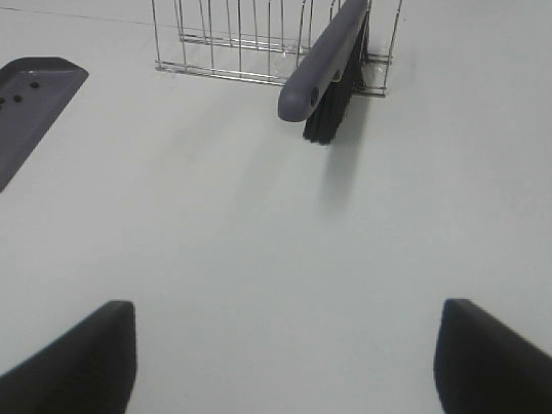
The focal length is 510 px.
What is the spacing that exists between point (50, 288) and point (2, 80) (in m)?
0.33

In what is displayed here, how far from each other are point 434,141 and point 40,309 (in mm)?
422

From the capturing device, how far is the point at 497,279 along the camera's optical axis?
436 millimetres

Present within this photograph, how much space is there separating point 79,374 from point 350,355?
1.051 ft

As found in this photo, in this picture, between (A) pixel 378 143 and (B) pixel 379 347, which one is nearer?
(B) pixel 379 347

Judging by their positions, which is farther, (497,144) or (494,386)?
(497,144)

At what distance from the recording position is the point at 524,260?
0.45 m

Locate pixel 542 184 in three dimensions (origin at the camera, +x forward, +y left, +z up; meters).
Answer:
(0.519, -0.270, 0.023)

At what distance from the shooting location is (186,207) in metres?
0.49

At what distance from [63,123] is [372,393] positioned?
43.5 centimetres

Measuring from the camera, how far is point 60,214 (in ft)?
1.59

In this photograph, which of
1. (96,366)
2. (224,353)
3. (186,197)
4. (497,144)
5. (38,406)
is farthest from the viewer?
(497,144)

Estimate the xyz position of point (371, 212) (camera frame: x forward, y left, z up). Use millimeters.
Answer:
(490, -92, -5)

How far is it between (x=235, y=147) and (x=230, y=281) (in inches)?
7.01

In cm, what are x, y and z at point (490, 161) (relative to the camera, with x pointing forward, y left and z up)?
(54.3, -22.8, 4.8)

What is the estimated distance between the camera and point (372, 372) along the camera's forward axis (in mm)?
377

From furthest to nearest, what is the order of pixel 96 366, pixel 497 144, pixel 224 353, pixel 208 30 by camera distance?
pixel 208 30
pixel 497 144
pixel 224 353
pixel 96 366

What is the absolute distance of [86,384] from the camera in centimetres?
9.3

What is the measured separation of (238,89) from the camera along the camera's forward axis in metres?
0.63

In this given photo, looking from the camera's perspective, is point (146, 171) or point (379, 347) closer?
point (379, 347)

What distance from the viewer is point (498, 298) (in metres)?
0.42

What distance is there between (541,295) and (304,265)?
0.20 meters

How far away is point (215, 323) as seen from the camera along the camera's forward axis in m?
0.40
